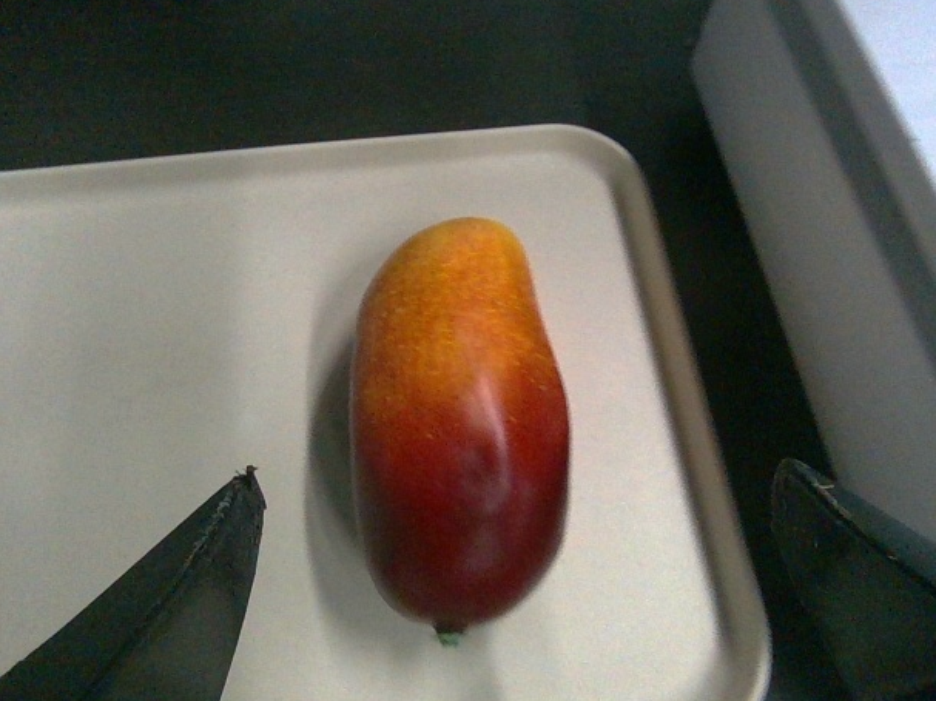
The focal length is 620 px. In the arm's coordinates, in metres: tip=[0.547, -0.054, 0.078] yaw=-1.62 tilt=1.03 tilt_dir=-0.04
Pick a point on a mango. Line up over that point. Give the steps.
Mango: at (458, 424)
Going straight down, the gripper lands at: (501, 550)
Error right in the image ≈ -0.009 m
Error up in the image ≈ 0.027 m
Image right, in the arm's axes = (cos(yaw), sin(yaw)) = (cos(-1.62), sin(-1.62)) = (-0.049, -0.999)
Image up, in the arm's axes = (-sin(yaw), cos(yaw)) = (0.999, -0.049)
Move = error right × image right + error up × image up = -0.009 × (-0.049, -0.999) + 0.027 × (0.999, -0.049) = (0.027, 0.008) m
New position = tip + move = (0.547, -0.054) + (0.027, 0.008) = (0.574, -0.046) m
Distance to move = √(0.027² + 0.008²) = 0.028 m
Lined up before moving (within 0.02 m)? 0.028 ≥ 0.02, so no
